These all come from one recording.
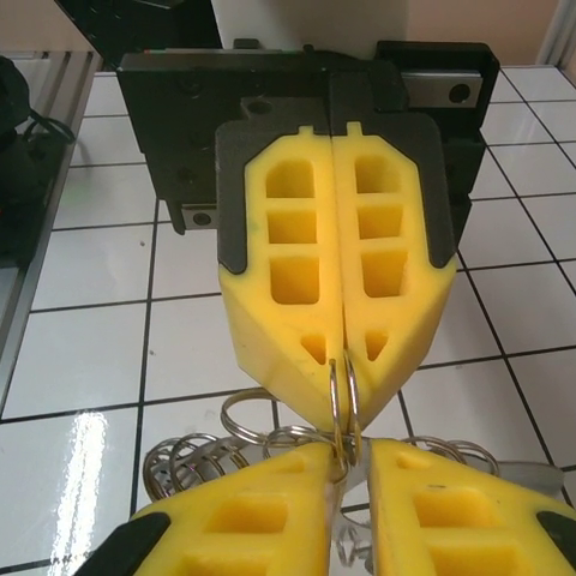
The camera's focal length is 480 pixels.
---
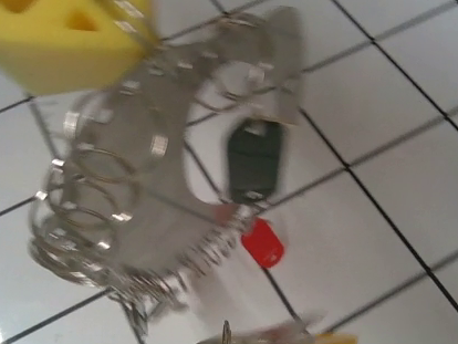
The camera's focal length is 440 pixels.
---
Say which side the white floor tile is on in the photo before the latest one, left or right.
left
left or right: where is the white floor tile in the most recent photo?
right
